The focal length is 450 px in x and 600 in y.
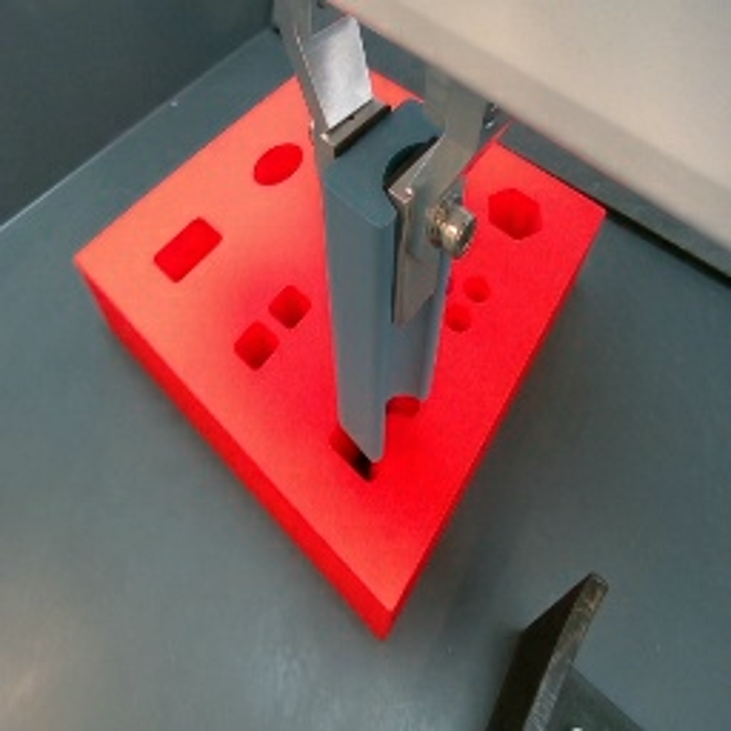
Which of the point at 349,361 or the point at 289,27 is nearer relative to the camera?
the point at 289,27

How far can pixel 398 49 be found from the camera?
40.5 cm

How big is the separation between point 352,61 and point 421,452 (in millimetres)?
126

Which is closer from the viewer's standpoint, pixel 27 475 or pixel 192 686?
pixel 192 686

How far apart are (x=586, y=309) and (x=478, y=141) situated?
0.799 feet

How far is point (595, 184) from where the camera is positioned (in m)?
0.343

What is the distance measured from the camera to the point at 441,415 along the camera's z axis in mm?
210

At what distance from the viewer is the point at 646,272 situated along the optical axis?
0.320 metres

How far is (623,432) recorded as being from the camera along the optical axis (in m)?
0.264

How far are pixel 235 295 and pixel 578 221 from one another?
0.676 ft

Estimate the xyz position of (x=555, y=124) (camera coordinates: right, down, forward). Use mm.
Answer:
(30, -28, 68)

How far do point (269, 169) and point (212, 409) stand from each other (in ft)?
0.491

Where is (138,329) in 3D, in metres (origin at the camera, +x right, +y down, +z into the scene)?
(-0.114, -0.014, 0.230)

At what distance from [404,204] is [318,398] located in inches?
4.44

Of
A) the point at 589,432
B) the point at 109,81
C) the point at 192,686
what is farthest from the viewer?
the point at 109,81

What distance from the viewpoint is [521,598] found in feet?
0.728

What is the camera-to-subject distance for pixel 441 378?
0.219m

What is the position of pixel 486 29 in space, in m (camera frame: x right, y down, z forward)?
(0.021, -0.040, 0.070)

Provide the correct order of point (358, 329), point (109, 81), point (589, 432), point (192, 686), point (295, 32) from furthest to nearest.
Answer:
point (109, 81) → point (589, 432) → point (192, 686) → point (358, 329) → point (295, 32)

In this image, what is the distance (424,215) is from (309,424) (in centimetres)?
11.1

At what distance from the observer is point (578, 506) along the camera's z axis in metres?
0.243

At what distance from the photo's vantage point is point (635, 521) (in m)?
0.240

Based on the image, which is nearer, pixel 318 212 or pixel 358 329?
pixel 358 329
